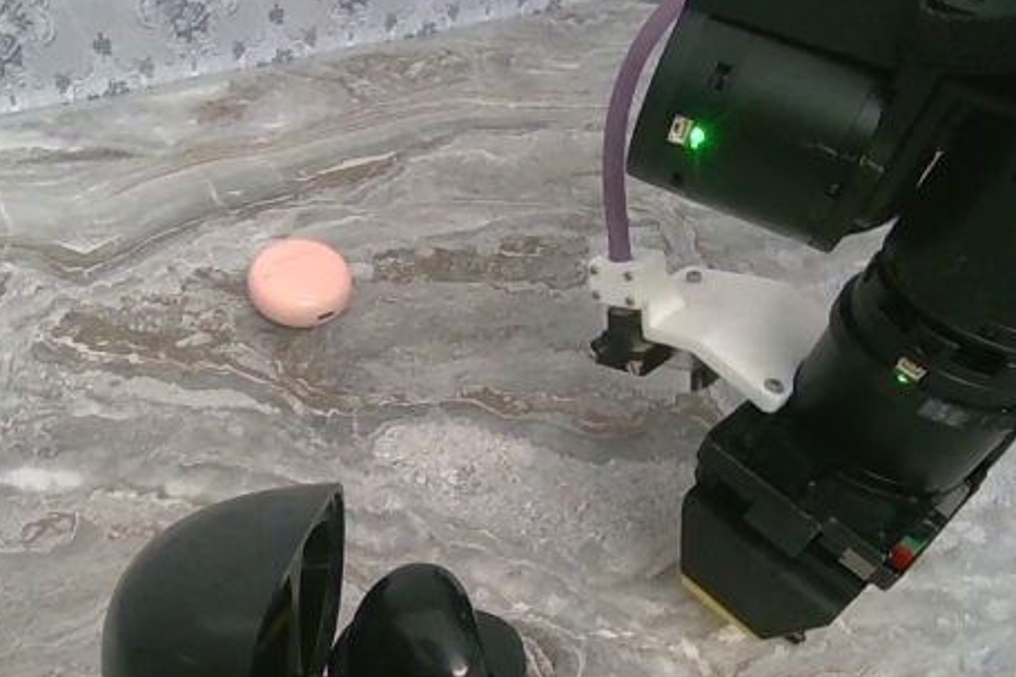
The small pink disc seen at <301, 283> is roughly 4.8 cm across.
